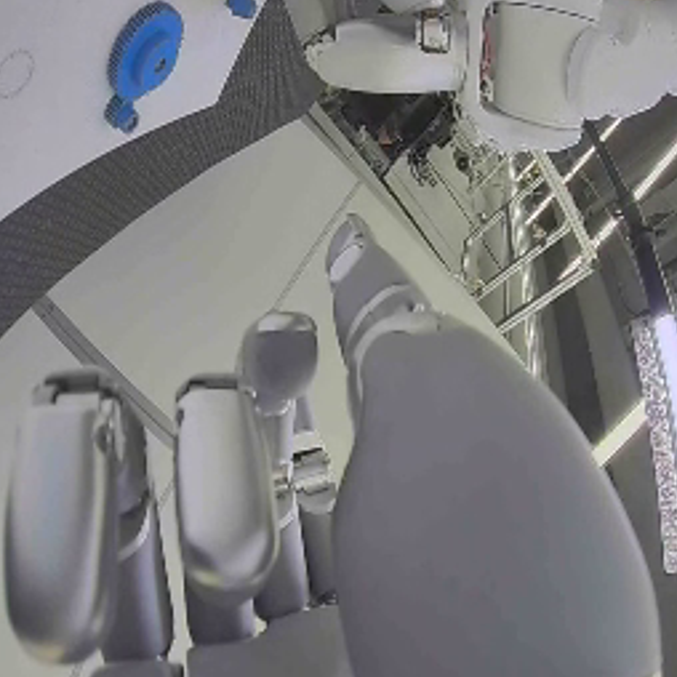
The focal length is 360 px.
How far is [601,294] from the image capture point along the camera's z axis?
263.4 cm

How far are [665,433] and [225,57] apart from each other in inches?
30.27

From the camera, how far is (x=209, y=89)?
14.15 inches

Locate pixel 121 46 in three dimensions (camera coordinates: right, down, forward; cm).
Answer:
(-14.9, -16.1, 19.6)

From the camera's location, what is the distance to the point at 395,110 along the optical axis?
1.902 m

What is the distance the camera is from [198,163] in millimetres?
496

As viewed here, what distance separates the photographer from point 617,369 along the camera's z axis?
2.284 meters

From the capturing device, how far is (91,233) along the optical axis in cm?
35.6

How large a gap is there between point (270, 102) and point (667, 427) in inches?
31.58

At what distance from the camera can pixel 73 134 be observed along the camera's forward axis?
8.55 inches

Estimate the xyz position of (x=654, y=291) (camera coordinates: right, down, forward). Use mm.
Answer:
(594, -89, 525)

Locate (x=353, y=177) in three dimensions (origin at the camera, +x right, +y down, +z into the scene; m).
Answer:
(0.054, -0.532, 1.449)

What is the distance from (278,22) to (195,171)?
21.6 centimetres

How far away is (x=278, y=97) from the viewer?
56.7cm

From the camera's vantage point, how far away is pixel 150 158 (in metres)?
0.365
